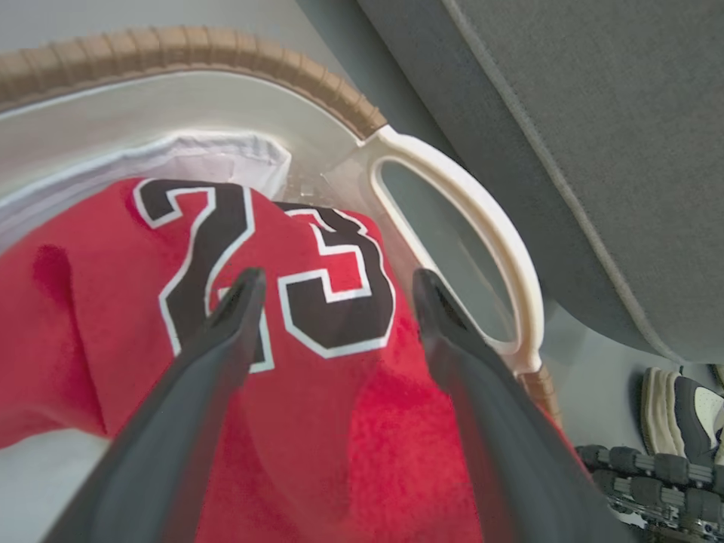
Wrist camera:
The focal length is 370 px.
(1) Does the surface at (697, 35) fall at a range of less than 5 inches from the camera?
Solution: no
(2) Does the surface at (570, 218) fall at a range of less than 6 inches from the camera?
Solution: no
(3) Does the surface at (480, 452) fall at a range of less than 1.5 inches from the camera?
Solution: no
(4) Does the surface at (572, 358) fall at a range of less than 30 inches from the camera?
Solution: yes
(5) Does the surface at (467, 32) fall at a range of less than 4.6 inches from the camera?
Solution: no
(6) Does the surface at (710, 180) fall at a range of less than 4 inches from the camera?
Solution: no
